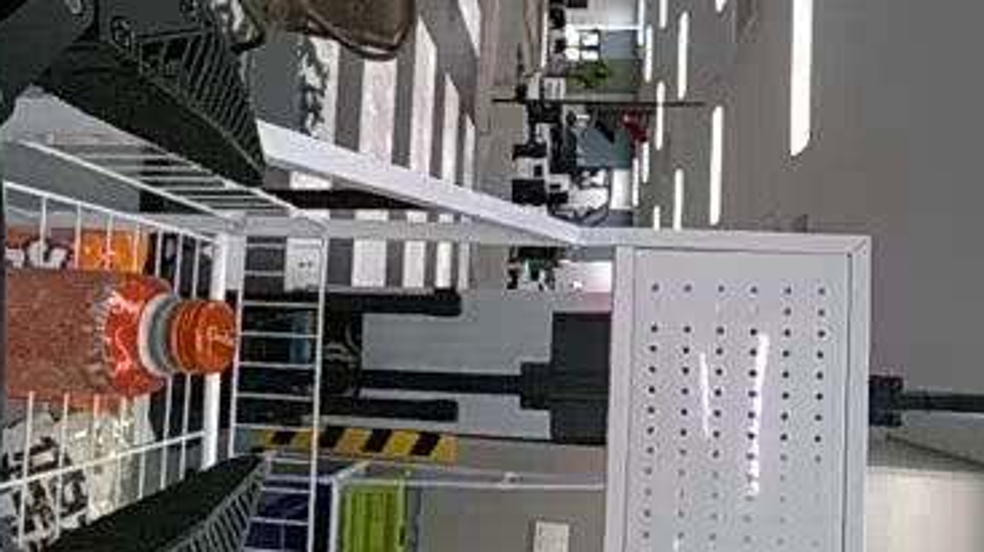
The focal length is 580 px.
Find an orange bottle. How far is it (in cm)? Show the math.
Position in the image: (81, 336)
Edges: (121, 274), (121, 397)
Size in pixels = 397 - 274 = 123 px
True size: about 5.9 cm
Depth = focal length * true size / size in pixels = 580 * 5.9 / 123 = 27.8 cm
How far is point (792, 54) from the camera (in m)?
4.13
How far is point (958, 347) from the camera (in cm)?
221.9
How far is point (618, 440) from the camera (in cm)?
45.3
